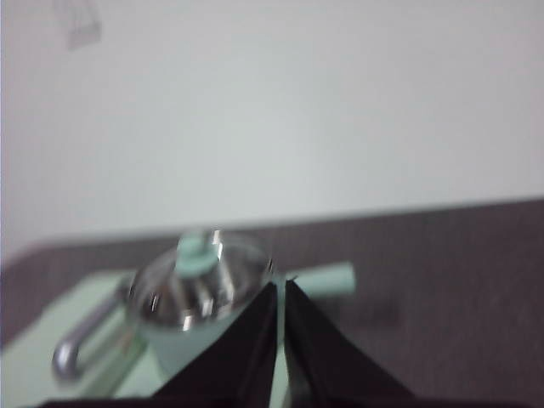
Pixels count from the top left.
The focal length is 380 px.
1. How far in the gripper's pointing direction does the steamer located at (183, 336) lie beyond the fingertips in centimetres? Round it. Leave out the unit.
18
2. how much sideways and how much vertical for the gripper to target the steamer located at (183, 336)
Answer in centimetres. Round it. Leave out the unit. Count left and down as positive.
(+9, +17)
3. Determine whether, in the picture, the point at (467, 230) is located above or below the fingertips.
above
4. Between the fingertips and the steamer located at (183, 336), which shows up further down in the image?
the steamer located at (183, 336)
